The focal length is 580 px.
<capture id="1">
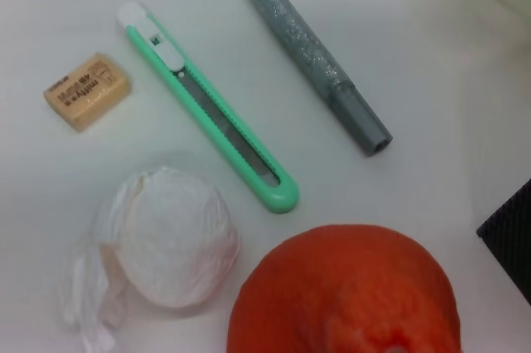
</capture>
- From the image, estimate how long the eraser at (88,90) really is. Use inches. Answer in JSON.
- {"estimate_in": 1.4}
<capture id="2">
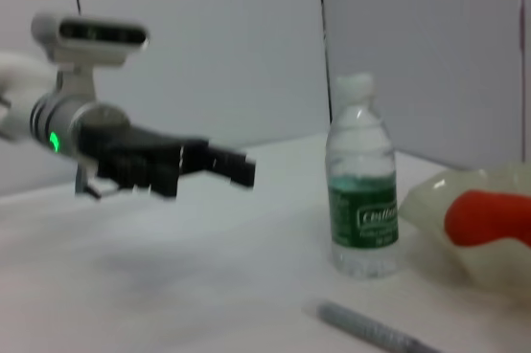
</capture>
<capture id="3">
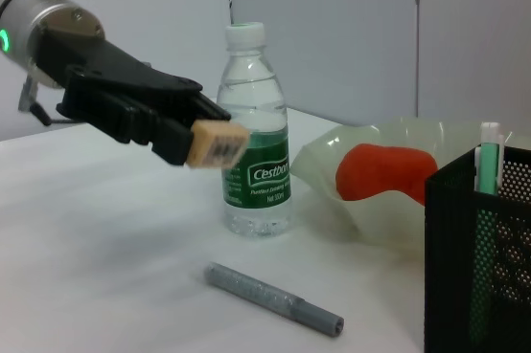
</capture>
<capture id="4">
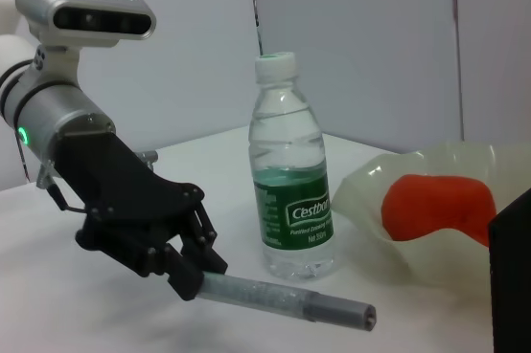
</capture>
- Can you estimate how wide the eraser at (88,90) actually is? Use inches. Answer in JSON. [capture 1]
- {"estimate_in": 0.9}
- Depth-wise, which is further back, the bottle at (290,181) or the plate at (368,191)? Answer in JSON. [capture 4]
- {"estimate": "plate"}
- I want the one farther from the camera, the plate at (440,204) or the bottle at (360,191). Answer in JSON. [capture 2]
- {"estimate": "plate"}
